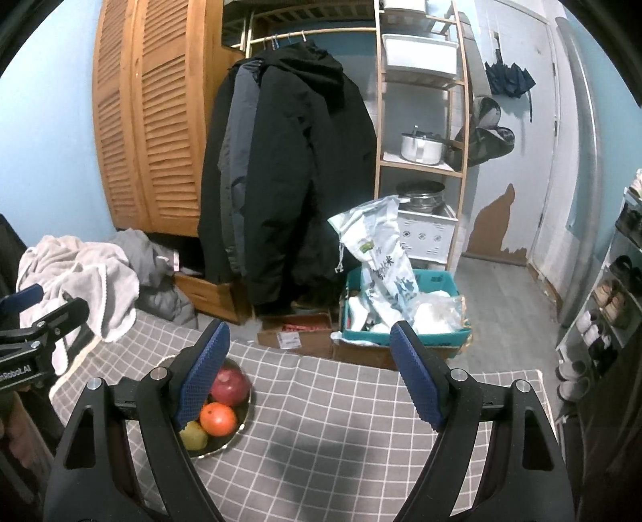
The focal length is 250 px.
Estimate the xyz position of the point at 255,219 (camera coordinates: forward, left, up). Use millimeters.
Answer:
(597, 135, 101)

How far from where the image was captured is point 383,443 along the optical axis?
32.8cm

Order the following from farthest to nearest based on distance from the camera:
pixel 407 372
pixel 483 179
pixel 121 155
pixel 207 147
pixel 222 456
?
pixel 483 179, pixel 121 155, pixel 207 147, pixel 222 456, pixel 407 372

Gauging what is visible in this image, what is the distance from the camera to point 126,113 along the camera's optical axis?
25.41 inches

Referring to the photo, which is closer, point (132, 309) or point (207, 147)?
point (132, 309)

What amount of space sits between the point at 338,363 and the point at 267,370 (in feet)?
0.473

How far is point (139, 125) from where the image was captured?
2.189ft

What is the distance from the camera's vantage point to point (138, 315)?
0.566 m

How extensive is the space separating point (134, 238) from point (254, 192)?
61.4cm

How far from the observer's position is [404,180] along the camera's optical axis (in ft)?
3.124

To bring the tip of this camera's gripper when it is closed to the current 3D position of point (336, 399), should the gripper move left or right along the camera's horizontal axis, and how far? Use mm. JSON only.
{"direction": "right", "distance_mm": 47}

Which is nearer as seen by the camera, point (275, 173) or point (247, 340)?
point (275, 173)

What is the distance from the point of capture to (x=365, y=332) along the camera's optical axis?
0.569 m

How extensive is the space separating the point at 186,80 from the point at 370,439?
101.6 cm

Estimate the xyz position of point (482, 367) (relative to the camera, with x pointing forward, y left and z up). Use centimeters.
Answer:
(78.6, -72.8, -45.5)

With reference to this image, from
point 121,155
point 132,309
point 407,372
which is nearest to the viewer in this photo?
point 407,372

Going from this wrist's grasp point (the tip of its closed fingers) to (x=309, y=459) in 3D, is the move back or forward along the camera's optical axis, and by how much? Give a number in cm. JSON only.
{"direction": "forward", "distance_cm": 17.5}

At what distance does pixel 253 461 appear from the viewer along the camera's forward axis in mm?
290

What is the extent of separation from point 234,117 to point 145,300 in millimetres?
779

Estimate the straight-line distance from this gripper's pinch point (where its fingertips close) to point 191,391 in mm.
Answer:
74

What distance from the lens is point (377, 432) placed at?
13.75 inches

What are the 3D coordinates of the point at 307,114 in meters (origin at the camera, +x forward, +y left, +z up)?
(0.564, 0.008, 0.376)

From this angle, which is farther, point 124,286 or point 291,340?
point 291,340

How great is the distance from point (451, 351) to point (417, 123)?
857 millimetres

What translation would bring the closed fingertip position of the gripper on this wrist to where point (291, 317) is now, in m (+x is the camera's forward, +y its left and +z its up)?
(0.796, 0.072, -0.182)

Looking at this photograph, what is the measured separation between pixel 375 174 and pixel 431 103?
1.435 feet

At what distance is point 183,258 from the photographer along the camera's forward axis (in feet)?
3.547
